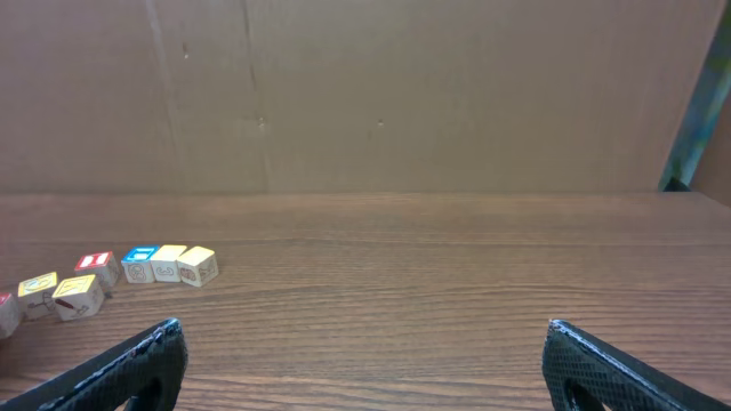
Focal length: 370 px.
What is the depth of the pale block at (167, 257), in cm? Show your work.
Actual size: about 4.1 cm
Edge pixels: (166, 280), (169, 244)
Size in the image = sqrt((169 - 166)^2 + (280 - 244)^2) = 36 px
Depth = focal length * actual size / size in the image = 370 * 4.1 / 36 = 42.1 cm
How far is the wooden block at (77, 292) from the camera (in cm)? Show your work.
Actual size: about 4.0 cm
Edge pixels: (74, 277), (82, 316)
Size in the image = sqrt((82 - 74)^2 + (316 - 277)^2) = 40 px
Depth = focal length * actual size / size in the image = 370 * 4.0 / 40 = 37.0 cm
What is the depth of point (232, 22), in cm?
52.3
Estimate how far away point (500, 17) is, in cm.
50.7
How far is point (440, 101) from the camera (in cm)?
56.1
